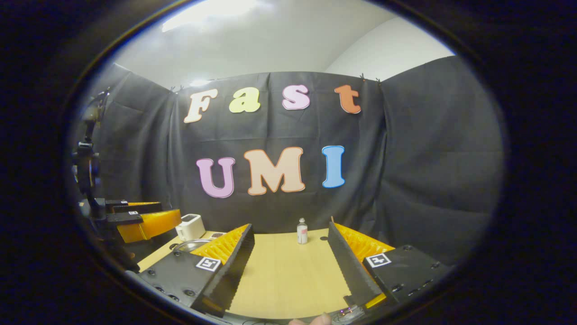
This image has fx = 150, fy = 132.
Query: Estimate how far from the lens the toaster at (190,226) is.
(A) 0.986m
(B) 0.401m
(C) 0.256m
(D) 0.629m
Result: D
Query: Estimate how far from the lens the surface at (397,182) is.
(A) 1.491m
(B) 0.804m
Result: B
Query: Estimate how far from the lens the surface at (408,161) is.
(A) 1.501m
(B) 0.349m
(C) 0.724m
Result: C
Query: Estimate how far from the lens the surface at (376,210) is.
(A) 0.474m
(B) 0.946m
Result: B
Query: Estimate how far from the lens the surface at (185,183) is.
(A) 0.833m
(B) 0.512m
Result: A
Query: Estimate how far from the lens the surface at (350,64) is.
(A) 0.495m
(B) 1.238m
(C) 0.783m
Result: B
